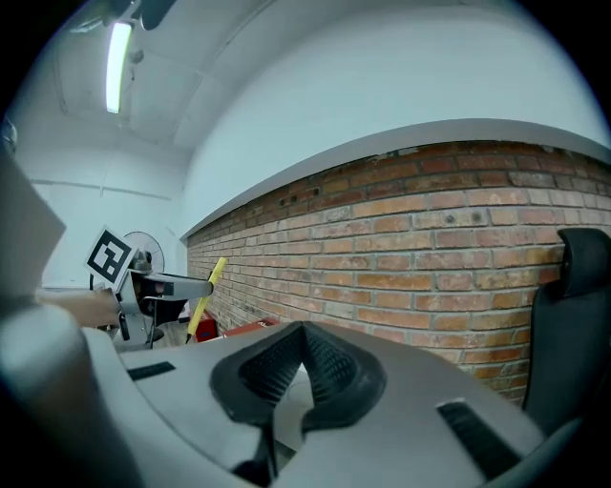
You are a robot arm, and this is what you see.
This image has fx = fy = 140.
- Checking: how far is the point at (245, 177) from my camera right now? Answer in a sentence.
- The point at (245, 177) lies at roughly 64 cm from the camera.
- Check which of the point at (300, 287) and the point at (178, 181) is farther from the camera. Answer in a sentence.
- Of the point at (300, 287) and the point at (178, 181), the more remote from the camera is the point at (178, 181).
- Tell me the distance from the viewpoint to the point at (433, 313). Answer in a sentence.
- The point at (433, 313) lies at roughly 30 cm from the camera.
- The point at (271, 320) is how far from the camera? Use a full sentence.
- The distance from the camera to the point at (271, 320) comes out to 64 cm.
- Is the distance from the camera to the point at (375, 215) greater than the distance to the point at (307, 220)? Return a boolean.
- false
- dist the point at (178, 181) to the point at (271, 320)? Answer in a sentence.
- The point at (178, 181) and the point at (271, 320) sit about 284 cm from each other.
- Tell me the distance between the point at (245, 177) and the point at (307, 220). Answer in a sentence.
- A straight line from the point at (245, 177) to the point at (307, 220) would be 38 cm long.
